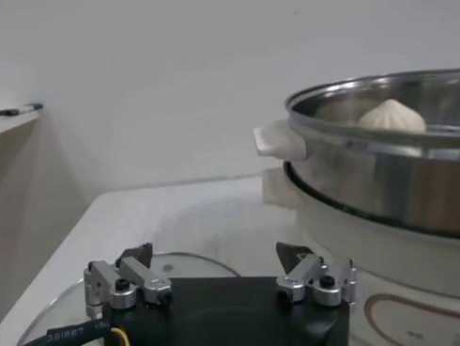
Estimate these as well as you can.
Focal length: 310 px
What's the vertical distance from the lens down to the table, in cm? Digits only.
29.7
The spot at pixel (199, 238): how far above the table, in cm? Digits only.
0.0
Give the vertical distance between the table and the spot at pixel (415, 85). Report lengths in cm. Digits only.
20.5
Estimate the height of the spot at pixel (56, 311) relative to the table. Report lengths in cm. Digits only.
0.0
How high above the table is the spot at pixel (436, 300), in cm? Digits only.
9.2
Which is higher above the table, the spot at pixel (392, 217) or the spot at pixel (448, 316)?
spot at pixel (392, 217)
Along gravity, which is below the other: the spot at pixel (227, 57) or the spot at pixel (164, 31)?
spot at pixel (227, 57)
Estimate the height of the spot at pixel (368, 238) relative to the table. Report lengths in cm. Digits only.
13.3
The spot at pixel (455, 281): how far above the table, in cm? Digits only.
11.4
